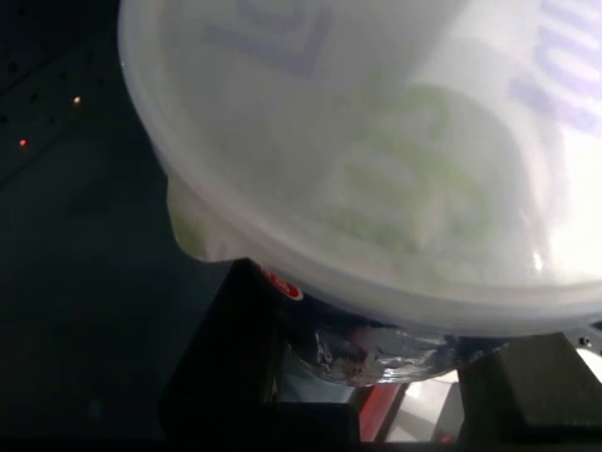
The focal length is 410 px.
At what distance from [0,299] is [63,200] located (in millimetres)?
74

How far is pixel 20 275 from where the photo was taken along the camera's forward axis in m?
0.274

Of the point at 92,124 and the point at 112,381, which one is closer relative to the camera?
the point at 112,381

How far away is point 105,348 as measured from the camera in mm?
258

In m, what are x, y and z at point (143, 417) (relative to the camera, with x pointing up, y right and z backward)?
(-0.112, -0.092, -0.244)

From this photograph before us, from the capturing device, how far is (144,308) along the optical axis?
0.886ft

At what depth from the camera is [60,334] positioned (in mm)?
259

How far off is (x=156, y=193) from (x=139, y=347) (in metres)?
0.108

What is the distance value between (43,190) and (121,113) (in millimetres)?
81

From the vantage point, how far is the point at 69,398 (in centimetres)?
24.5

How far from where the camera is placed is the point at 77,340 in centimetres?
25.9

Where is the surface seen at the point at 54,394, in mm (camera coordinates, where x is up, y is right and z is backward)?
(-98, -142, -246)

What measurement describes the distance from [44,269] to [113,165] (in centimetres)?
8.6

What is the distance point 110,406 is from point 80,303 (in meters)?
0.067

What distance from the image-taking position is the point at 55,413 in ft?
0.794

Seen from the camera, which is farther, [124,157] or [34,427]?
[124,157]

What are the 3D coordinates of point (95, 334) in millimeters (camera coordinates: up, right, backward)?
(-67, -126, -261)

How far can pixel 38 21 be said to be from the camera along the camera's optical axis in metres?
0.273

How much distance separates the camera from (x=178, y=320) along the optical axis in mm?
269
